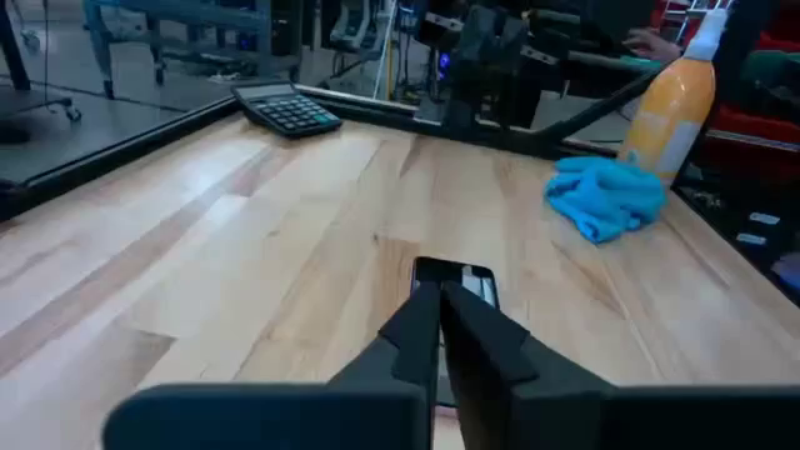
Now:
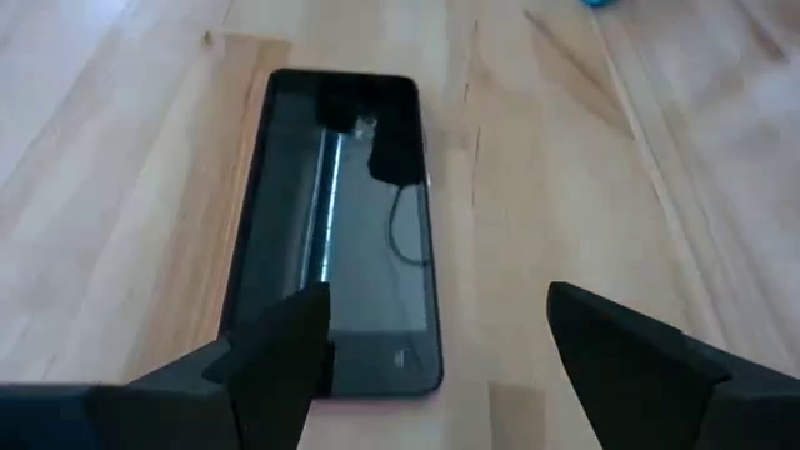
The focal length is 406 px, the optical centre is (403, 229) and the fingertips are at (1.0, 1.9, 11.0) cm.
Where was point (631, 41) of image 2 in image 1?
[623, 268]
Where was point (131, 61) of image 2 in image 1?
[337, 247]
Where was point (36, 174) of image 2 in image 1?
[294, 300]
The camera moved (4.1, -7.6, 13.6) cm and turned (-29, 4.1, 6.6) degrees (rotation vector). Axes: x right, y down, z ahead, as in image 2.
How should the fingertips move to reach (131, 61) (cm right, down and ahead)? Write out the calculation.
Match in image 1: (337, 247)
Lens distortion: small
Without the rotation = (337, 247) rotated by (29, -4.1, -6.6) degrees = (287, 37)
Shift in x = 287 - 131 = 156 px
Pixels from centre = 287 - 403 = -116 px
Depth = (focal length * move right - pixels from centre * move ahead) / shift = (406 * 4.1 - (-116) * 13.6) / 156 = (1664.6 - (-1577.6)) / 156 = 3242.2 / 156 = 20.8 cm
Right of the camera ~ -14.1 cm
Down from the camera ~ -8.7 cm
Offset = (right, down, depth) - fingertips = (-14.1, -8.7, 20.8) - (1.0, 1.9, 11.0) = (-15.1, -10.6, 9.8) cm
Would closing now pinch that exact spot? no
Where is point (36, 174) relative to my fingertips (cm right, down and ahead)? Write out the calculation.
Match in image 1: (294, 300)
Lens distortion: small
Without the rotation = (294, 300) rotated by (29, -4.1, -6.6) degrees = (254, 103)
Shift in x = 254 - 36 = 218 px
Pixels from centre = 254 - 403 = -149 px
Depth = (focal length * move right - pixels from centre * move ahead) / shift = (406 * 4.1 - (-149) * 13.6) / 218 = (1664.6 - (-2026.4)) / 218 = 3691 / 218 = 16.9 cm
Right of the camera ~ -15.5 cm
Down from the camera ~ -2.3 cm
Offset = (right, down, depth) - fingertips = (-15.5, -2.3, 16.9) - (1.0, 1.9, 11.0) = (-16.5, -4.2, 5.9) cm
Would closing now pinch that exact spot? no
